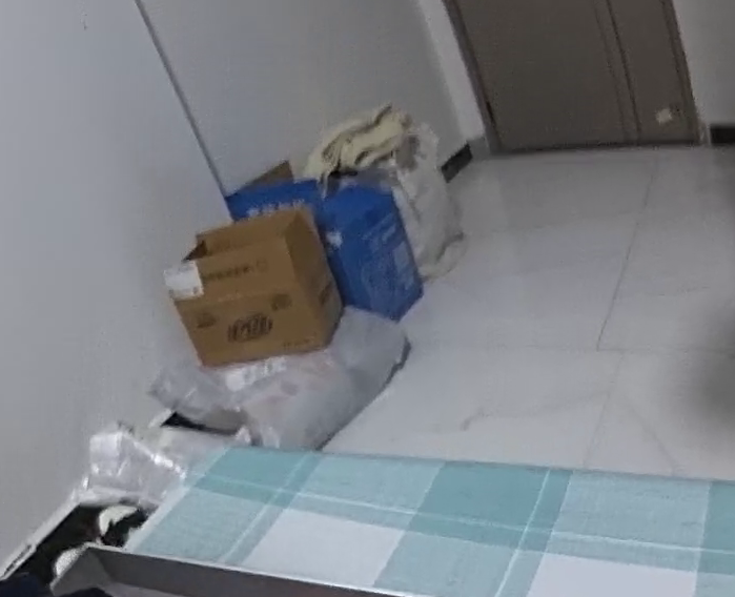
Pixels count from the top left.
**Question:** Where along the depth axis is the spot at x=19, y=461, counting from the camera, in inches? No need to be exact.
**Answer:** 38 inches

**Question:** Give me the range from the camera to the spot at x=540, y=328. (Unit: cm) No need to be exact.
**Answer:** 129 centimeters

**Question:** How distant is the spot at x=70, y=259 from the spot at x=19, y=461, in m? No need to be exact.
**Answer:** 0.37 meters

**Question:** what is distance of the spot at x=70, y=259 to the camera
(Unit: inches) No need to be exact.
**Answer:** 42 inches

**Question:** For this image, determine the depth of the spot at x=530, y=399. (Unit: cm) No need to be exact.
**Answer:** 109 centimeters

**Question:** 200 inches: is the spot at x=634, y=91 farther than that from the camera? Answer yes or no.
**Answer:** no

